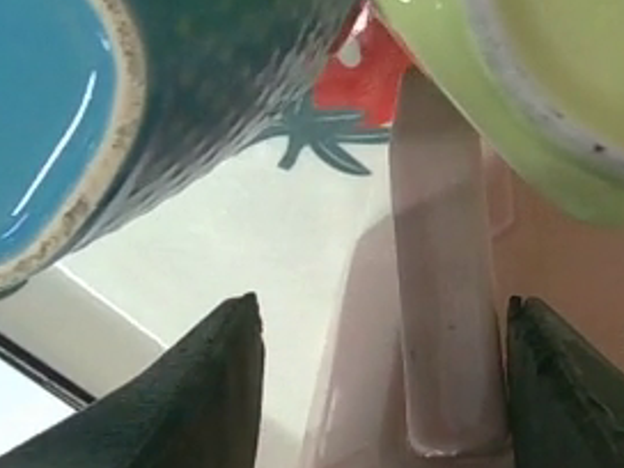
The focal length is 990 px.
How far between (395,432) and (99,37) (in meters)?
0.075

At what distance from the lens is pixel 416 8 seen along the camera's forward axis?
87mm

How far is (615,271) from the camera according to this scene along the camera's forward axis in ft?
0.573

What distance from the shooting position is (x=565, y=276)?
170 mm

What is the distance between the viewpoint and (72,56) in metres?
0.104

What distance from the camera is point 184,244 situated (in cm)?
23.9

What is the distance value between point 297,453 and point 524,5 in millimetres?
197

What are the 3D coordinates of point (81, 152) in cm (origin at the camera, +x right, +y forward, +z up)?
(-2.5, 10.9, 0.9)

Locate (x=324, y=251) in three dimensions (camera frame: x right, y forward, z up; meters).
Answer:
(0.004, 0.233, -0.004)

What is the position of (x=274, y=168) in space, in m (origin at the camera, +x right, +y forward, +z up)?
(-0.008, 0.224, 0.015)

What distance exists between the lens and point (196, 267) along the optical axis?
0.242 meters

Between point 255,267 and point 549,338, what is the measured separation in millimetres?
125

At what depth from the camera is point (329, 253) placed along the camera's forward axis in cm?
23.3

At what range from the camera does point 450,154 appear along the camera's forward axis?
0.155 meters

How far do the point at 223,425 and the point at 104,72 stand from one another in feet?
0.130

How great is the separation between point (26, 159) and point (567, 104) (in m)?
0.059

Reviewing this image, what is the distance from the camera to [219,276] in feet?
0.794

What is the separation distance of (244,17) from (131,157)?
0.081ft
